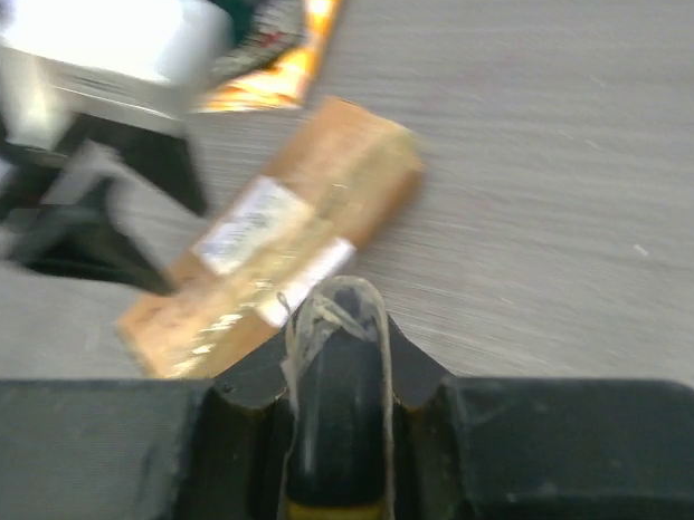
<question>Let me know the depth of the surface at column 661, row 155.</question>
<answer>30.6 cm</answer>
<question>Let me know the depth of the surface at column 448, row 222.</question>
<answer>33.7 cm</answer>
<question>Let me know the depth of the surface at column 342, row 355.</question>
<answer>6.9 cm</answer>
<question>Let me know the depth of the surface at column 212, row 311.</question>
<answer>28.5 cm</answer>
